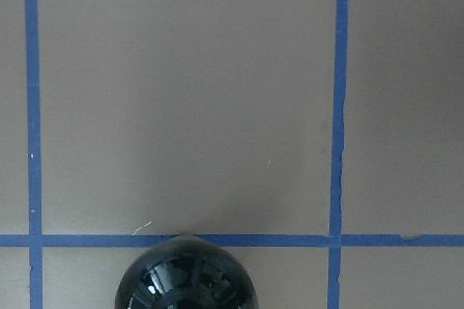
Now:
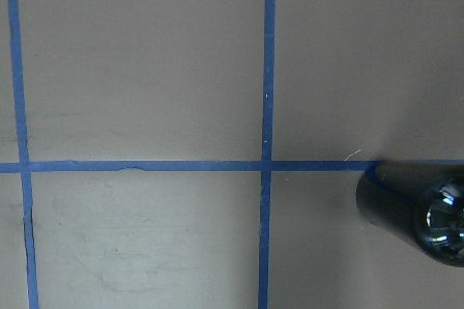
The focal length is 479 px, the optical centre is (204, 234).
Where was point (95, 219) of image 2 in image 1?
out of view
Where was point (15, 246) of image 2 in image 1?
out of view
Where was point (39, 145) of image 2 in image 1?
out of view
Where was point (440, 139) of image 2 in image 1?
[247, 209]
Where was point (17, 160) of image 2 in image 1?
out of view
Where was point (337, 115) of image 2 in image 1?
[120, 180]
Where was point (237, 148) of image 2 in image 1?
out of view
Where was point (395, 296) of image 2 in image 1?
out of view
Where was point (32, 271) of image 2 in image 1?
out of view
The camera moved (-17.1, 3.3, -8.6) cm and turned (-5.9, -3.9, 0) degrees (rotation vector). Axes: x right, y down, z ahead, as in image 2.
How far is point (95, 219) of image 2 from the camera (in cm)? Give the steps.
Match in image 1: out of view, so can't triangulate
Estimated depth ≈ 49.2 cm
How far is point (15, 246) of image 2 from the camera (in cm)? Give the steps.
Match in image 1: out of view, so can't triangulate
Estimated depth ≈ 49.8 cm
